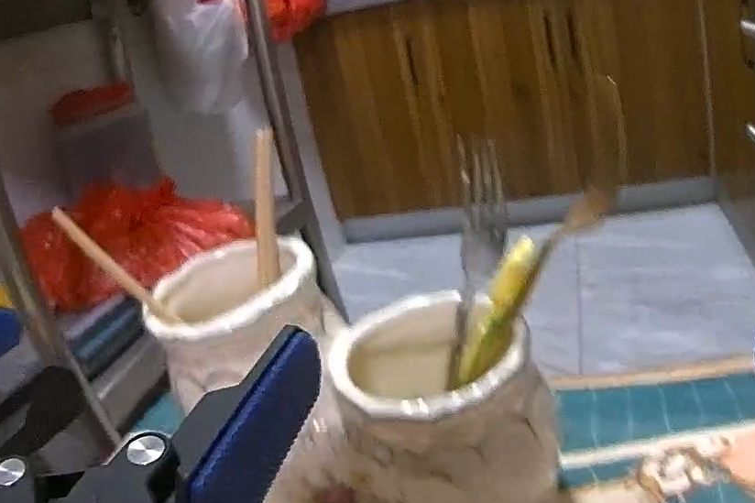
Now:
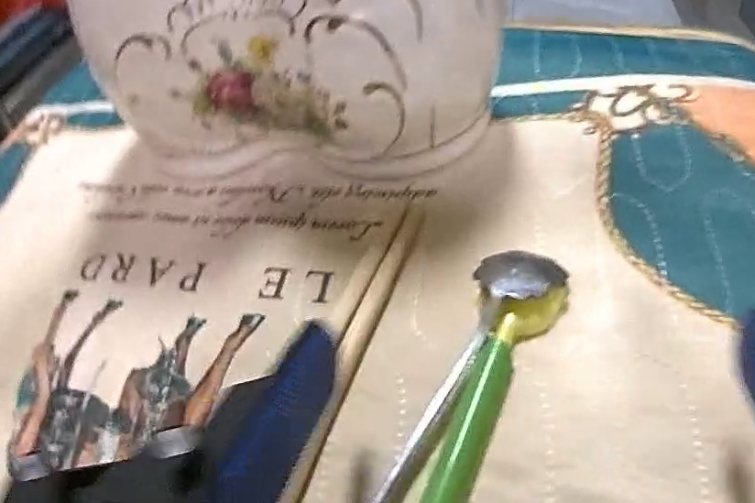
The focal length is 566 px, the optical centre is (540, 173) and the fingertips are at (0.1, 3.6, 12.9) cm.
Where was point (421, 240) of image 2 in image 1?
out of view
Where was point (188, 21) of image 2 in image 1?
[294, 454]
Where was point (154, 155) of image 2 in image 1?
out of view
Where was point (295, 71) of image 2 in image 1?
[391, 498]
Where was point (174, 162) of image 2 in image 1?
out of view
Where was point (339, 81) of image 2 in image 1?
out of view
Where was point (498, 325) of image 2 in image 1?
out of view
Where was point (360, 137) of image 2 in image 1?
out of view
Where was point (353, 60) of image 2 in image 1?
[438, 497]
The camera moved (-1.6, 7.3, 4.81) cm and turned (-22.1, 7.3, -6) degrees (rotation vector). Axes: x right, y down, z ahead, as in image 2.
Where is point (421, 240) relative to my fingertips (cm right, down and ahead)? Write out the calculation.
In image 1: out of view, so can't triangulate
Estimated depth ≈ 18.4 cm
Right of the camera = (x − centre x) × depth / focal length = (421 − 540) × 18.4 / 566 = -3.9 cm
Down from the camera = (y − centre y) × depth / focal length = (240 − 173) × 18.4 / 566 = 2.2 cm
Offset = (right, down, depth) − fingertips = (-3.9, 2.2, 18.4) − (0.1, 3.6, 12.9) = (-4.0, -1.4, 5.5) cm
Between the fingers? no
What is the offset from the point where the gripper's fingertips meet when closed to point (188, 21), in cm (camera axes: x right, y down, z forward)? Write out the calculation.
In image 1: (294, 454)
Lens distortion: too large to triangulate
Estimated depth ≈ 15.4 cm
Right of the camera ≈ -11.5 cm
Down from the camera ≈ -5.0 cm
Offset = (right, down, depth) − fingertips = (-11.5, -5.0, 15.4) − (0.1, 3.6, 12.9) = (-11.6, -8.6, 2.5) cm
Between the fingers? no
